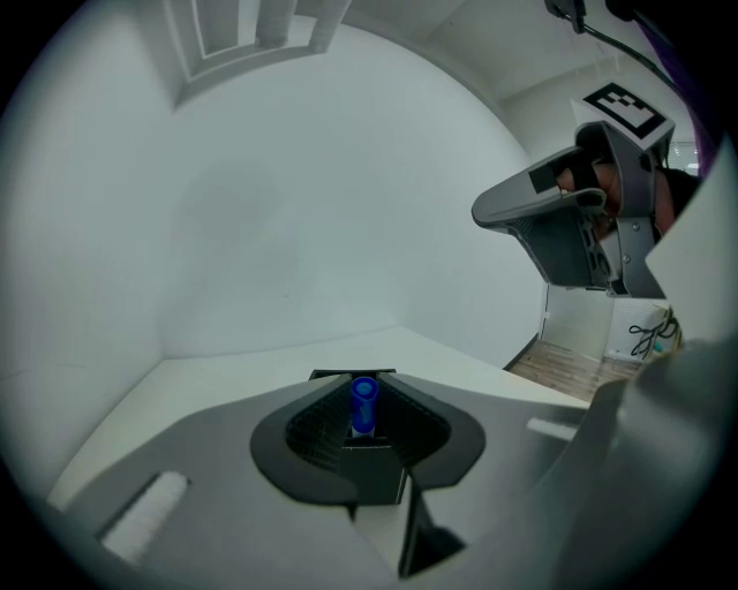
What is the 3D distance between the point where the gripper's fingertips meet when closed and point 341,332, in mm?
452

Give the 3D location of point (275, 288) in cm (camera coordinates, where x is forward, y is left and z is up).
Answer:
(44.7, 25.9, 1.4)

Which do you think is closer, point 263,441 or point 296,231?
point 263,441

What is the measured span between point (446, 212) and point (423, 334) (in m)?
0.556

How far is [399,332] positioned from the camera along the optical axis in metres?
0.584

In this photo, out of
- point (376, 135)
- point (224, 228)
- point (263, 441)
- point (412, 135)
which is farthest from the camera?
point (412, 135)

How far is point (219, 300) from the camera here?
0.383 m

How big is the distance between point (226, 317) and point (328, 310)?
0.957 feet

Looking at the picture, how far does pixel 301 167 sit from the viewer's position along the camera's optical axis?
0.434 metres

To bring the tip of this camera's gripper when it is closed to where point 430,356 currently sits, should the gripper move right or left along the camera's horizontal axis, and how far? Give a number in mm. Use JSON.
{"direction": "right", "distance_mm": 150}

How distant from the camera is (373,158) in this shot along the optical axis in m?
0.527

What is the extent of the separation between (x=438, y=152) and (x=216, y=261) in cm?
98.9

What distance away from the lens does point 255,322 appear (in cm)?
43.1

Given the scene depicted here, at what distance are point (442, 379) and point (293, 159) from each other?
69.9 centimetres

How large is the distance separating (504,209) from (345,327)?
0.509m

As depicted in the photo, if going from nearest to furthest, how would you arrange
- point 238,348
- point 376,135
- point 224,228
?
1. point 224,228
2. point 238,348
3. point 376,135

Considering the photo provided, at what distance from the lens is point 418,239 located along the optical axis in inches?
25.36

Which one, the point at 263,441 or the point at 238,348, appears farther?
the point at 238,348

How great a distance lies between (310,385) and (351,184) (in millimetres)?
582

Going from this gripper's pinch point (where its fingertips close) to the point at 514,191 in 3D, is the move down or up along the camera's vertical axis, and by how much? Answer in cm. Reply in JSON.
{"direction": "up", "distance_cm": 13.0}

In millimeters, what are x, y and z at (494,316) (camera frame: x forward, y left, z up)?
(991, -821, -148)

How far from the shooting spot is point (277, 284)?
0.449 meters

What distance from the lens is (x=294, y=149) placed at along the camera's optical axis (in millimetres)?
415

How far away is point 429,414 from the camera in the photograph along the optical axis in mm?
65

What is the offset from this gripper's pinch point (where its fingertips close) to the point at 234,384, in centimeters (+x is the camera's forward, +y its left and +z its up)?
(16.7, 27.9, -13.0)

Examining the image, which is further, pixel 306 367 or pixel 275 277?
pixel 275 277

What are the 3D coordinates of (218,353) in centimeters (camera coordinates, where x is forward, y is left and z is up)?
(38.5, 42.1, -16.7)
